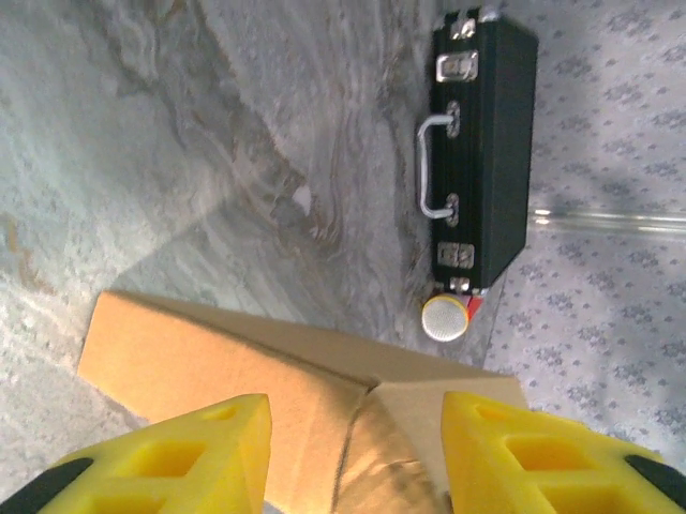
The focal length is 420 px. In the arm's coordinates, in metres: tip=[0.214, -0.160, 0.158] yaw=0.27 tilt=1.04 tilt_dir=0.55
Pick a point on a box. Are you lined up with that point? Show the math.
Box: pixel (204, 343)
Going straight down, the gripper lands at: (47, 306)
Gap right in the image: about 0.020 m
Gap up in the image: about -0.008 m
Image right, in the arm's axes = (cos(yaw), sin(yaw)) = (cos(0.27), sin(0.27)) = (0.964, 0.267)
Image up, in the arm's axes = (-sin(yaw), cos(yaw)) = (-0.267, 0.964)
Move = gap right * image right + gap up * image up = 0.020 * (0.964, 0.267) + (-0.008) * (-0.267, 0.964) = (0.021, -0.002) m
Goal = tip + move = (0.214, -0.160) + (0.021, -0.002) = (0.235, -0.162) m
Distance to move = sqrt(0.021^2 + (-0.002)^2) = 0.021 m
Lined up (within 0.02 m)? 0.021 >= 0.02, so no
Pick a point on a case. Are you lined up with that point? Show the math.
Case: pixel (488, 139)
Going straight down, the gripper lands at: (47, 306)
Gap right in the image: about 0.374 m
Gap up in the image: about 0.082 m
Image right, in the arm's axes = (cos(yaw), sin(yaw)) = (cos(0.27), sin(0.27)) = (0.964, 0.267)
Image up, in the arm's axes = (-sin(yaw), cos(yaw)) = (-0.267, 0.964)
Move = gap right * image right + gap up * image up = 0.374 * (0.964, 0.267) + 0.082 * (-0.267, 0.964) = (0.339, 0.179) m
Goal = tip + move = (0.214, -0.160) + (0.339, 0.179) = (0.553, 0.019) m
Distance to move = sqrt(0.339^2 + 0.179^2) = 0.383 m
Lined up (within 0.02 m)? 0.383 >= 0.02, so no
